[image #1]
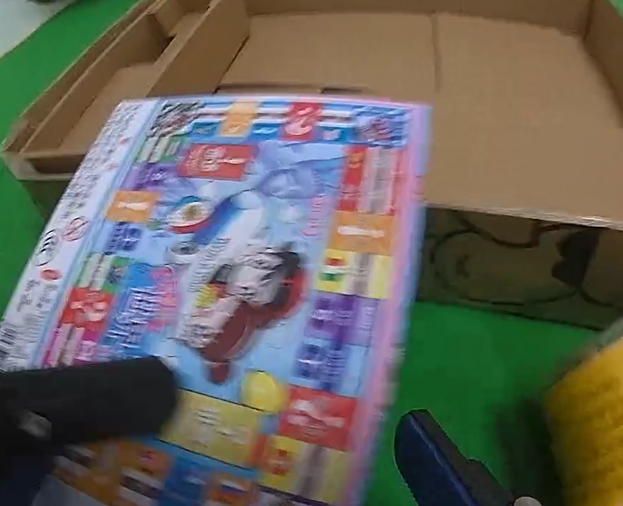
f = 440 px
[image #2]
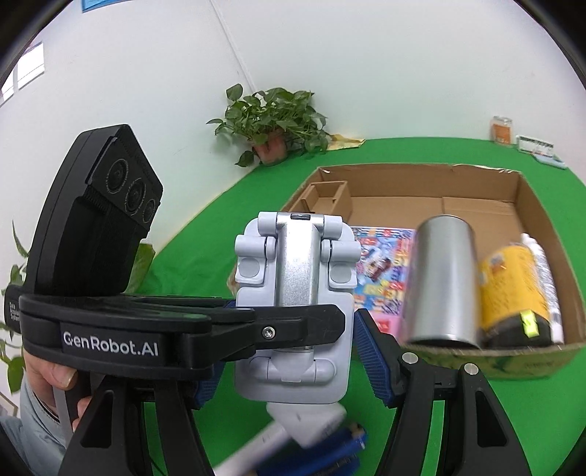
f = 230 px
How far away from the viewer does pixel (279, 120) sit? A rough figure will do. Roughly 75 centimeters from the viewpoint.
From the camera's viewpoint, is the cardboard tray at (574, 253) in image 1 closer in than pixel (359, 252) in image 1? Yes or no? no
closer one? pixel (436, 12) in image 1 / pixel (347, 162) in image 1 Pixel (347, 162) in image 1 sits closer.
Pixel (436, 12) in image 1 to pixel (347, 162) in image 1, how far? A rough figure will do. Around 37 centimeters, point to point.
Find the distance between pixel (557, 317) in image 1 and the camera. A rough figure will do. I'd say 20 centimeters.
